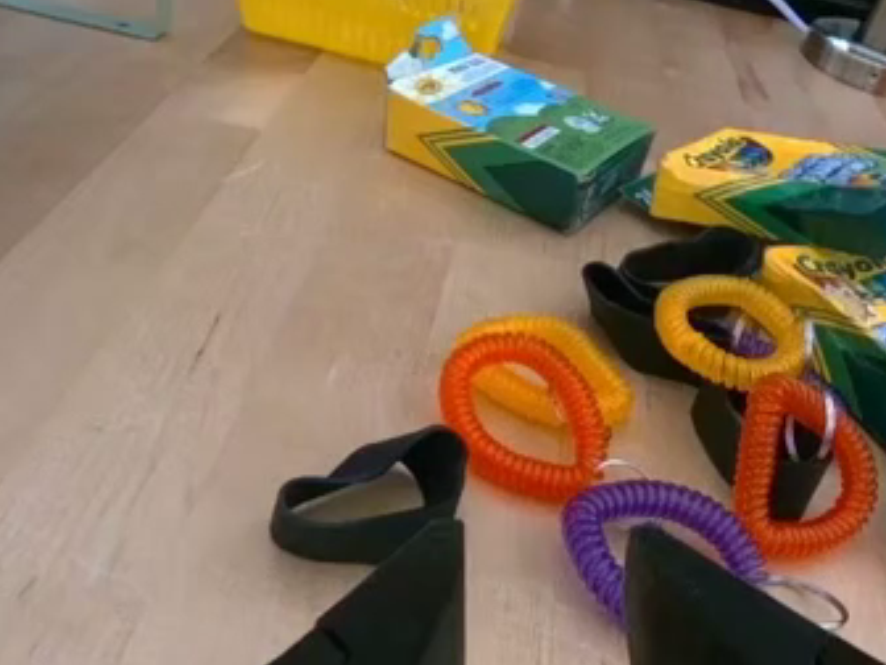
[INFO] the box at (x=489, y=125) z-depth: 0.410m.
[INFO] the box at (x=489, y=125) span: 0.133m.
